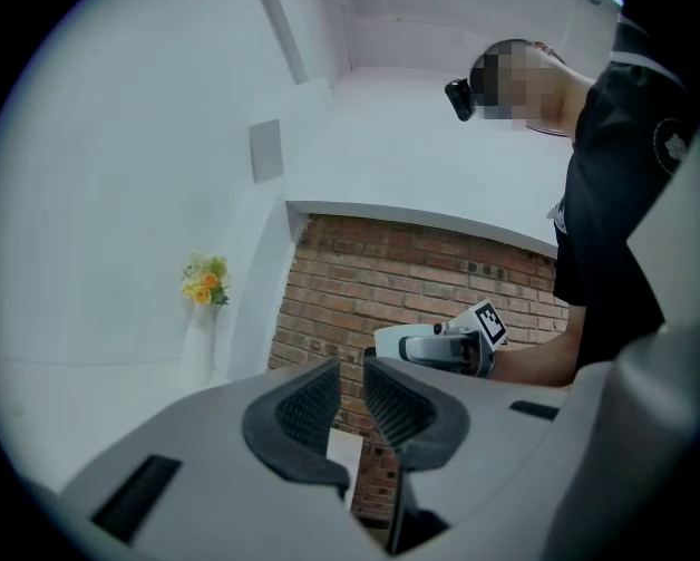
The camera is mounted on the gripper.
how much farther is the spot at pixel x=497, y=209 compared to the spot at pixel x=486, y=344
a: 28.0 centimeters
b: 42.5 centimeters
a

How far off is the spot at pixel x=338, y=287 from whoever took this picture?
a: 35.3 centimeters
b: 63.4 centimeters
b

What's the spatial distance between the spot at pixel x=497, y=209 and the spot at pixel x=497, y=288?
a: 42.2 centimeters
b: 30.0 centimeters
b

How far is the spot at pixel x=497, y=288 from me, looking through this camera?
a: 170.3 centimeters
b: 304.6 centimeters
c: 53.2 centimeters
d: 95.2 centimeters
c

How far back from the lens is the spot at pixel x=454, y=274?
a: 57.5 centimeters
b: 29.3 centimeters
a

